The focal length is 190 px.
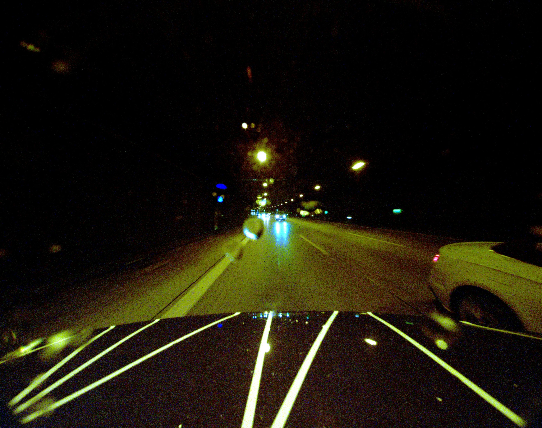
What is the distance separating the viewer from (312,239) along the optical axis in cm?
1145

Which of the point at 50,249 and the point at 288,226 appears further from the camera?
the point at 288,226

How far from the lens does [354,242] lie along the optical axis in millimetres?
9846

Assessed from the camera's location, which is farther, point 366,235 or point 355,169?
point 355,169

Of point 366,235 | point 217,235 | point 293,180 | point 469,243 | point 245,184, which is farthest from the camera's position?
point 245,184

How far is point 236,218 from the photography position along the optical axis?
98.7ft

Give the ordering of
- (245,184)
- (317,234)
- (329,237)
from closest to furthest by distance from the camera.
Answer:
(329,237) → (317,234) → (245,184)

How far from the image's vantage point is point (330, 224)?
23.8 meters

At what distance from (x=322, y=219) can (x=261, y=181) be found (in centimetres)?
1934

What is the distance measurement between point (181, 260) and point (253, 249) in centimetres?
317

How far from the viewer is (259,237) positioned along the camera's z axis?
13.4 metres

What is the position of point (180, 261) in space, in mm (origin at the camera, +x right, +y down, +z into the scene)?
(-3467, 1692, 7175)

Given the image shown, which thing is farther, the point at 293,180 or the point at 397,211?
the point at 293,180

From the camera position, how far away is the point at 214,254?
27.2 ft

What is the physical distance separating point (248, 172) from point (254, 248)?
8.75 meters

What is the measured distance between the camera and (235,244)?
10.9m

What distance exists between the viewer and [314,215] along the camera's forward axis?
45.0 metres

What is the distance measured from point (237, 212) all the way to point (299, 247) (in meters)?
23.3

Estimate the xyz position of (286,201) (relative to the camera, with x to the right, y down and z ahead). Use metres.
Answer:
(4.17, -4.37, 55.98)

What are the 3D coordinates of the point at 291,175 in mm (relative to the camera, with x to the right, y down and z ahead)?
(1716, -3651, 17171)

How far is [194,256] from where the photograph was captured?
8.04 m

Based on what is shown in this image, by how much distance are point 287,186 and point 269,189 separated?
3.96 metres

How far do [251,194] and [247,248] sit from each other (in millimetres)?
26981
